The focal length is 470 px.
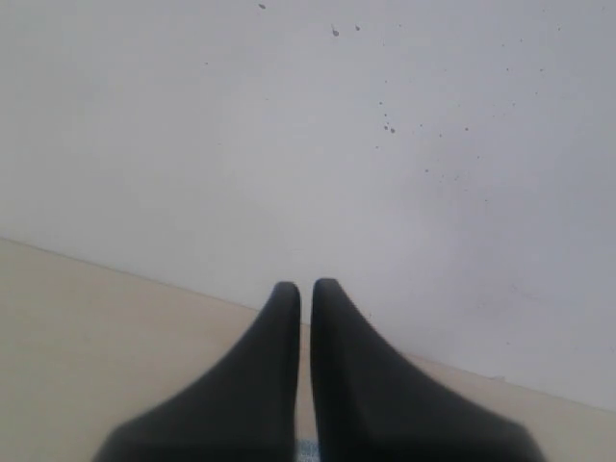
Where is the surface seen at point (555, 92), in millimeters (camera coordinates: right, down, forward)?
(306, -143, 586)

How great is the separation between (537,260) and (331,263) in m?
0.28

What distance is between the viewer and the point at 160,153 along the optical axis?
0.65 meters

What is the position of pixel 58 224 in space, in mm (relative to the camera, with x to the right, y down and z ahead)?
(-363, 22, 700)

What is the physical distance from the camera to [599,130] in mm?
597

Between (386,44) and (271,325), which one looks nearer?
(271,325)

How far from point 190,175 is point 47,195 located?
0.21 meters

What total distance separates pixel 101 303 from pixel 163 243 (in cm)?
11.7

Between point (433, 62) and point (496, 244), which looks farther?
point (496, 244)

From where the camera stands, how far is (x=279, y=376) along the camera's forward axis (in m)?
0.07

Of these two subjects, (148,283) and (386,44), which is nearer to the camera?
(386,44)

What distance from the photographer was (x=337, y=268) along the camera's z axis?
27.21 inches

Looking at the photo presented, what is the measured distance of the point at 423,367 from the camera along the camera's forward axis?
71.0cm

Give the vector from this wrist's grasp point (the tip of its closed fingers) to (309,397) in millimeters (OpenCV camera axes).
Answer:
(2, 198, 465)

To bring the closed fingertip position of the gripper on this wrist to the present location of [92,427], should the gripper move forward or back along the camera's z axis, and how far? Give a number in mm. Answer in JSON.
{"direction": "forward", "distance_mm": 337}

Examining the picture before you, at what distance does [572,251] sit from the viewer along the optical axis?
656 mm

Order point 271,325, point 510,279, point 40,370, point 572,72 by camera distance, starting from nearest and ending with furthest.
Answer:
1. point 271,325
2. point 40,370
3. point 572,72
4. point 510,279

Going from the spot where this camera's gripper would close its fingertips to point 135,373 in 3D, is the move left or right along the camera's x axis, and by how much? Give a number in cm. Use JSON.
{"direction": "left", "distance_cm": 19.3}

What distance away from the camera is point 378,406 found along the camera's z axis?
6.2 cm

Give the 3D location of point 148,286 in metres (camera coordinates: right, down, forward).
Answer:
(-0.233, 0.113, 0.703)

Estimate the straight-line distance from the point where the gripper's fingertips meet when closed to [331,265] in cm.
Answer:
57.4

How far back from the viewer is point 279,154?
2.099 ft

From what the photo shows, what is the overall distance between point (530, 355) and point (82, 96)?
29.00 inches

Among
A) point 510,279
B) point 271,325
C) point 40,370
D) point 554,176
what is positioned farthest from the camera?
point 510,279

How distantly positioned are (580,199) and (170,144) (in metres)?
0.55

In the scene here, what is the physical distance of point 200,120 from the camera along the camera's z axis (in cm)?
63.2

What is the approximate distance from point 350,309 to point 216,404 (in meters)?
0.04
